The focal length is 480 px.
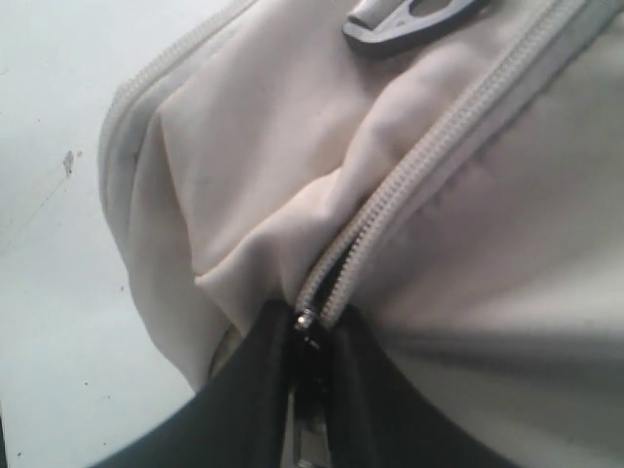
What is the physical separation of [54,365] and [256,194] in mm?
185

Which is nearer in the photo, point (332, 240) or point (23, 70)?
point (332, 240)

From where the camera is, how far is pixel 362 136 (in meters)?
0.123

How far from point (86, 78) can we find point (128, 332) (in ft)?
0.536

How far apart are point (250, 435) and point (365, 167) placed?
71 mm

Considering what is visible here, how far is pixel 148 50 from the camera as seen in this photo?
0.299m

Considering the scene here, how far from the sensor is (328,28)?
0.145 metres

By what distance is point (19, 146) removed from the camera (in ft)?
0.987

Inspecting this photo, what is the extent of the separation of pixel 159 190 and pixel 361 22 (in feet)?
0.258

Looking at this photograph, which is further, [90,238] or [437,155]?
[90,238]

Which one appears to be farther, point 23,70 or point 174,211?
point 23,70

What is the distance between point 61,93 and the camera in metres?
0.305

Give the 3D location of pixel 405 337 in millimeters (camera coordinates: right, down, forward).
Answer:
(25, 33, 128)

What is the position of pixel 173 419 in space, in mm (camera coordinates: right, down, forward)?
(-20, 29, 69)

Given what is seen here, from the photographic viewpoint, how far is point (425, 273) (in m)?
0.129

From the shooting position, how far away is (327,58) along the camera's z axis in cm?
14.4

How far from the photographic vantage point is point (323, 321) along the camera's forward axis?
111 mm

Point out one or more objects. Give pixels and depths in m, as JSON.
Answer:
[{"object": "cream zipper", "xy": [439, 146], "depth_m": 0.115}]
